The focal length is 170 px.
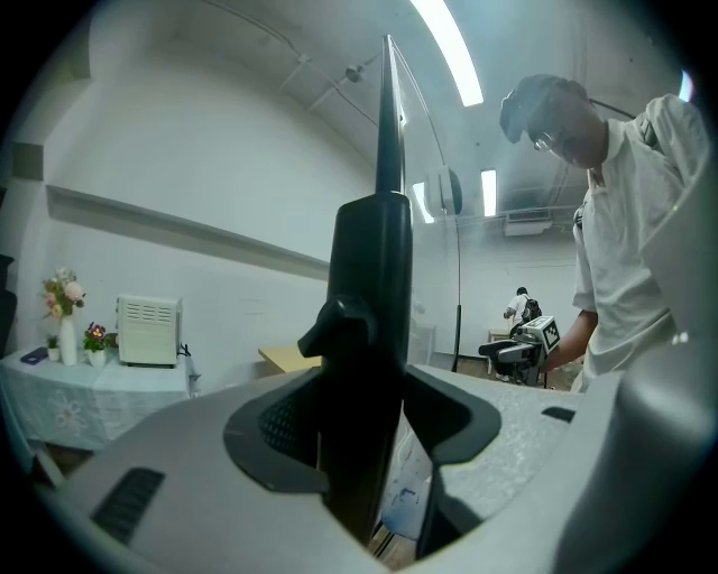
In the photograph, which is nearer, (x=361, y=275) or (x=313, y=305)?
(x=361, y=275)

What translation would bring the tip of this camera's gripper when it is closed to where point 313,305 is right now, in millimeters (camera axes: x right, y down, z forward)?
(-465, 151, 1473)

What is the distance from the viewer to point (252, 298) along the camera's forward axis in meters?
1.141

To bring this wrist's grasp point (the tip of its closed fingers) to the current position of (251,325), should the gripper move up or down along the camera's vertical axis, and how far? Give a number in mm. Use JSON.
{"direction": "down", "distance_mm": 258}

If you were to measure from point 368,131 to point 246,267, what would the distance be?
6.858 ft

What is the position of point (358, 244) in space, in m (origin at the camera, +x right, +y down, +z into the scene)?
(-0.001, -0.020, 0.085)

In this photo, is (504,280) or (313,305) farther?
(504,280)

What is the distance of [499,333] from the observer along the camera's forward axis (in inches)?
105.35

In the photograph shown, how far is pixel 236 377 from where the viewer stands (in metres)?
0.994

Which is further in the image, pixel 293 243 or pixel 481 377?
pixel 481 377

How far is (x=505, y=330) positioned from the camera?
115.94 inches

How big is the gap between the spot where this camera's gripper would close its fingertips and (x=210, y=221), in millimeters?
1320

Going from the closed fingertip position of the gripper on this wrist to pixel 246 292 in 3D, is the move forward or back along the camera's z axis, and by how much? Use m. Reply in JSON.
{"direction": "forward", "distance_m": 0.990}

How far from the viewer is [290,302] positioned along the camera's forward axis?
1.388m

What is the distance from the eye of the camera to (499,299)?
329.4cm

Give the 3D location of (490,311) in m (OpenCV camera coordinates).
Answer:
(3.028, 0.631, 3.387)

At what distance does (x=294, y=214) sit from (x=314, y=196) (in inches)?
12.49

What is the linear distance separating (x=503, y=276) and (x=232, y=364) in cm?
492.8

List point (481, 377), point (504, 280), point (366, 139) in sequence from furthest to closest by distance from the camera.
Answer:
point (504, 280) → point (481, 377) → point (366, 139)

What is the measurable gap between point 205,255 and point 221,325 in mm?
486

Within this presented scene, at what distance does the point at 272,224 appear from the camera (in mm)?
1206

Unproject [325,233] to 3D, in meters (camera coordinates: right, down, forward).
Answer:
(-0.353, -0.505, 1.635)

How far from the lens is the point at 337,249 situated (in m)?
0.090

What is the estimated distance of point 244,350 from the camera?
3.494 ft

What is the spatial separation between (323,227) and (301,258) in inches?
15.83

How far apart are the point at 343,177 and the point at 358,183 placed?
0.880 feet

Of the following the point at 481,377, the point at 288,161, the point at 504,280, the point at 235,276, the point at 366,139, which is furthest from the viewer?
the point at 504,280
